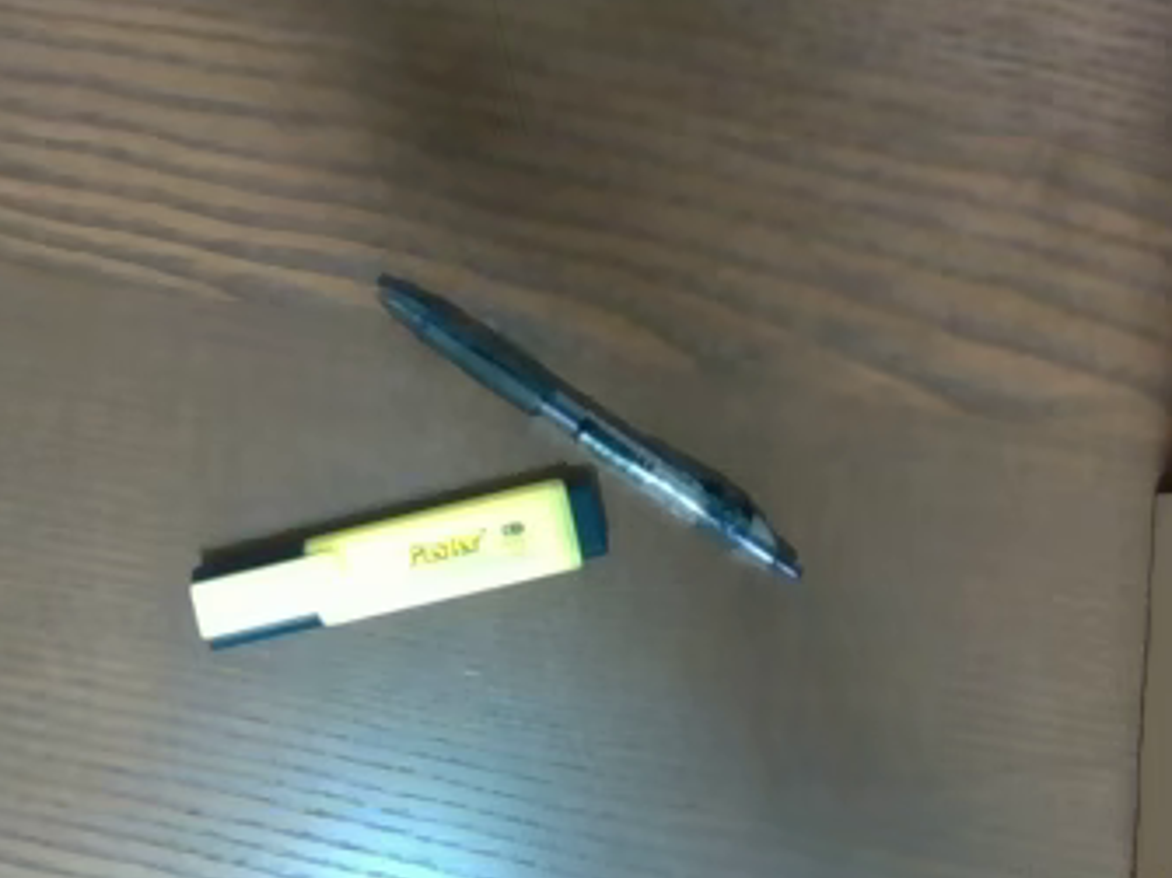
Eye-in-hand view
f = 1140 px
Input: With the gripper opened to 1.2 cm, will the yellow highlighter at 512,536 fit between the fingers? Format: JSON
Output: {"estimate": false}
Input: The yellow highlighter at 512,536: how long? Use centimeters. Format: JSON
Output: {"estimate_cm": 11.6}
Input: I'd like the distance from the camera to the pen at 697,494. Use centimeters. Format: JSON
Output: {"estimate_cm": 32.3}
